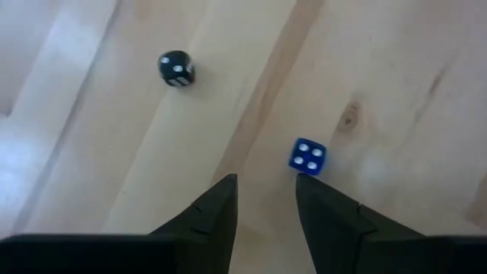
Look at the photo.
To push the small black die near column 176, row 68 away from the small blue die near column 307, row 155, should I put my hand on the left or right side of the small black die near column 176, row 68, as seen from the camera?
right
If the two objects switched spots, which would shift left in the camera's view, the small blue die near column 307, row 155 or the small black die near column 176, row 68?
the small blue die
